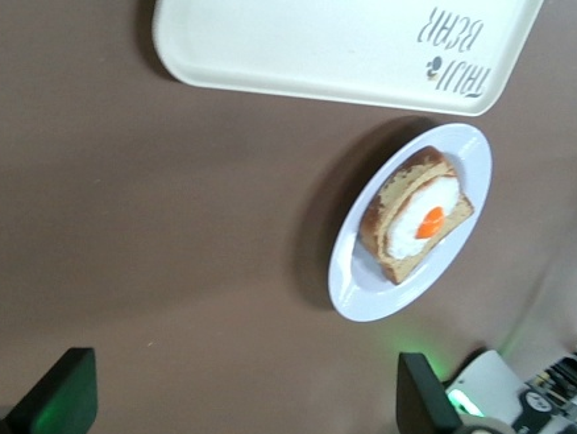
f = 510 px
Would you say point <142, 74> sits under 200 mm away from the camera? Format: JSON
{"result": false}
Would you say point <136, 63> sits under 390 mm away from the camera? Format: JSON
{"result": true}
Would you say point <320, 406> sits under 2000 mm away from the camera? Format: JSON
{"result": true}
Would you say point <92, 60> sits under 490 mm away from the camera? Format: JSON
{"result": true}
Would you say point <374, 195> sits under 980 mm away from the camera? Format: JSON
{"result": true}
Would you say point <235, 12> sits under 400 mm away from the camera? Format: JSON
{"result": true}
